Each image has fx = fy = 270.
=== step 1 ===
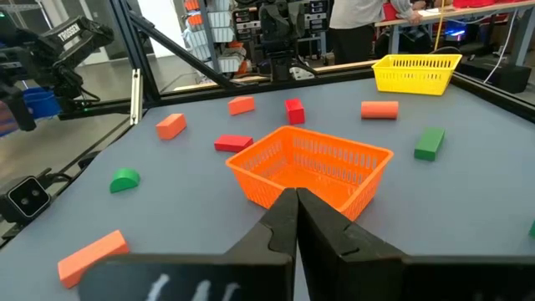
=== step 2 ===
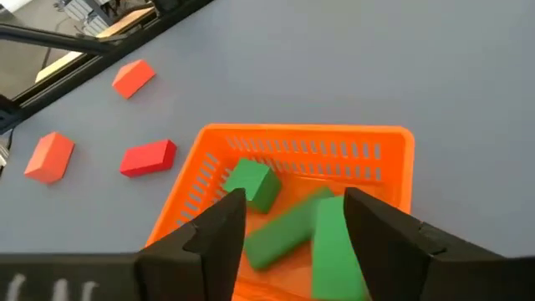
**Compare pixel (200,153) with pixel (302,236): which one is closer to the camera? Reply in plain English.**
From the camera's viewpoint, the closer of pixel (200,153) and pixel (302,236) is pixel (302,236).

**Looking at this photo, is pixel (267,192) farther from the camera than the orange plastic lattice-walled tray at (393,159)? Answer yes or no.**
Yes.

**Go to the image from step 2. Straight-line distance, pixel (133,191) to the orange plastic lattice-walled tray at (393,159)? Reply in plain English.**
The segment joining pixel (133,191) and the orange plastic lattice-walled tray at (393,159) has a length of 25.1 centimeters.

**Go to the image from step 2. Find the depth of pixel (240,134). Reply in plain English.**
Looking through the camera, pixel (240,134) is about 20.2 centimeters away.

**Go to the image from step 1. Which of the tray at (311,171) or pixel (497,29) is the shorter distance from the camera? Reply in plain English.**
From the camera's viewpoint, the closer of the tray at (311,171) and pixel (497,29) is the tray at (311,171).

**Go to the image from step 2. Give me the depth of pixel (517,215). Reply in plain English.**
The distance between the lens and pixel (517,215) is 15.3 centimeters.

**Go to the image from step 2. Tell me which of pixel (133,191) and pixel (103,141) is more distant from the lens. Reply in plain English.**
Seen from the camera, of pixel (133,191) and pixel (103,141) the further one is pixel (103,141).

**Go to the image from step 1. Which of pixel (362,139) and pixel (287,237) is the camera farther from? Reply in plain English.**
Ranking pixel (362,139) and pixel (287,237) by depth, the farther comes out as pixel (362,139).

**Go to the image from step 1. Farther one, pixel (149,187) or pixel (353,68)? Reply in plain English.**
Looking at pixel (149,187) and pixel (353,68), the one further back is pixel (353,68).

